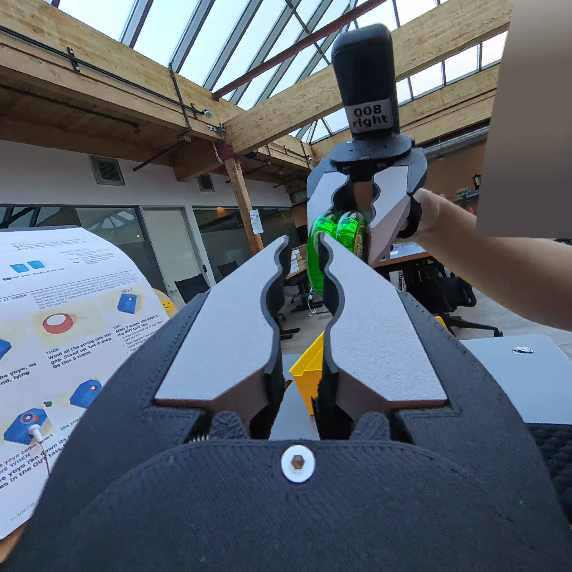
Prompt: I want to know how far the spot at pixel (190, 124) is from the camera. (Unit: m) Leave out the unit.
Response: 4.295

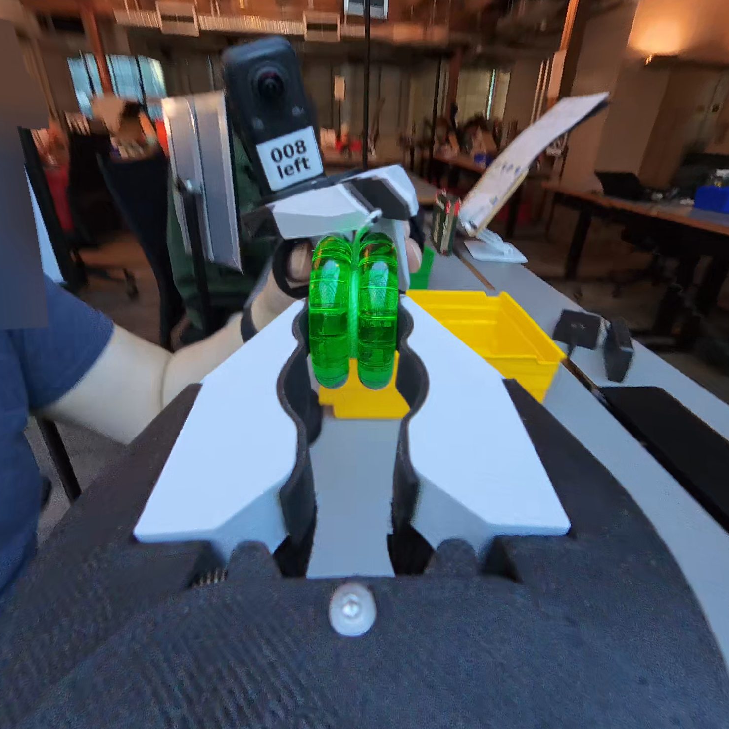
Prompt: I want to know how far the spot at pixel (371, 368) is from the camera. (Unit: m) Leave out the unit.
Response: 0.126

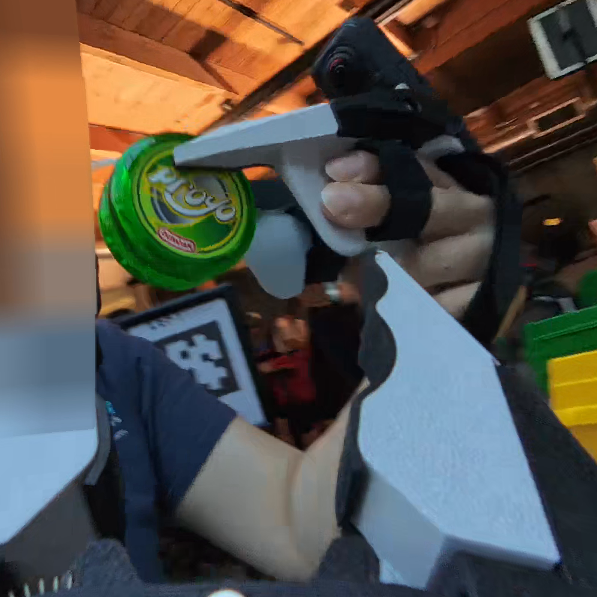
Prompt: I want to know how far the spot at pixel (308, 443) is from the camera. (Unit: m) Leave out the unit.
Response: 3.040

